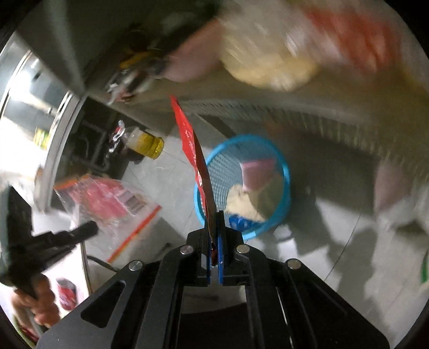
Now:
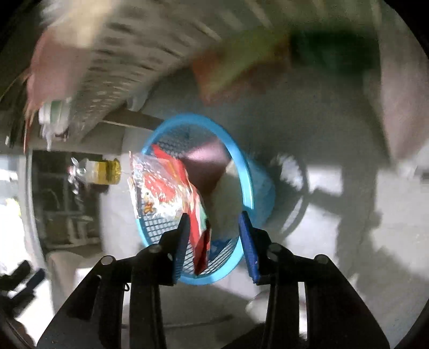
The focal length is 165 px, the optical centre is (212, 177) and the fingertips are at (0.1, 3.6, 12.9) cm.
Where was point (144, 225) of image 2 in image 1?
[200, 203]
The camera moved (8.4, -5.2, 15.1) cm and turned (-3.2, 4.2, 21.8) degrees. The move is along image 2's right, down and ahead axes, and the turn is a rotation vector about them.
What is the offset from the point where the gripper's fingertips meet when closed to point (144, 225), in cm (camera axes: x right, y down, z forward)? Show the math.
Match in image 1: (200, 203)
Lens distortion: too large to triangulate
Depth: about 29.5 cm
Right of the camera: about -13.4 cm
Down from the camera: about 9.6 cm
Offset = (right, down, depth) - fingertips = (-13.4, 9.6, 29.5) - (0.1, 3.6, 12.9) = (-13.5, 6.0, 16.6) cm
Would closing now pinch that exact spot? no
